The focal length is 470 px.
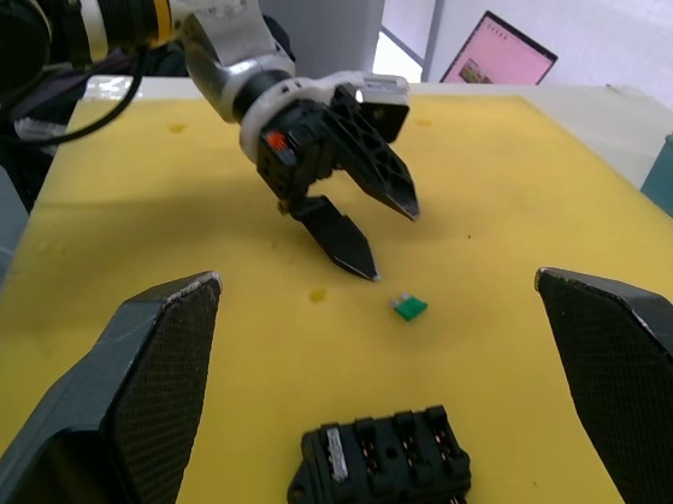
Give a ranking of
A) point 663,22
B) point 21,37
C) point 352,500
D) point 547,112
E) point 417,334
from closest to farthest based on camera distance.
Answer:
point 352,500 → point 21,37 → point 417,334 → point 547,112 → point 663,22

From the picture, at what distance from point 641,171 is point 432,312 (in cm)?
35.5

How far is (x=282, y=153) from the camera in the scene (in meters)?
0.269

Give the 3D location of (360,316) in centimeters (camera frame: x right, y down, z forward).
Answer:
(1.4, 3.9, 28.2)

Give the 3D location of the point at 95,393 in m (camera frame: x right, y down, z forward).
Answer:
(-0.031, 0.018, 0.060)

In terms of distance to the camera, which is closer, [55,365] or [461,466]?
[461,466]

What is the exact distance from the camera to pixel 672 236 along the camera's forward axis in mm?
393

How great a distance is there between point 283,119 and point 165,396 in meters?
0.224

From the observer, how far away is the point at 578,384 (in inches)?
3.48

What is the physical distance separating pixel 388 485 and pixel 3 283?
0.249 metres

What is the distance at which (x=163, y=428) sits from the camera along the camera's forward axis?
71 mm

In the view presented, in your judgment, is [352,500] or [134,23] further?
[134,23]

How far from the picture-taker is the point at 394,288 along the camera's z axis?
11.96 inches

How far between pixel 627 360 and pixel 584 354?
0.013m

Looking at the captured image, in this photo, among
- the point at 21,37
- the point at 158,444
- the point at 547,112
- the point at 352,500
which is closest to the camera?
the point at 158,444

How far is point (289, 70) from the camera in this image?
29.5 centimetres

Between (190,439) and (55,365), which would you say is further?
(55,365)

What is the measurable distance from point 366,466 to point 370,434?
13 millimetres

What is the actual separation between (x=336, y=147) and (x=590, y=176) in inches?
12.60

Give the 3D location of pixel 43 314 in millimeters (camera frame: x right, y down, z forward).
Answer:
(-163, 35, 261)

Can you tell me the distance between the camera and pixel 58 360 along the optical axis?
0.238 meters

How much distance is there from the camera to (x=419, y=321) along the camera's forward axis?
0.929 ft

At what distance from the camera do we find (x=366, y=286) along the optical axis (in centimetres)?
30.3
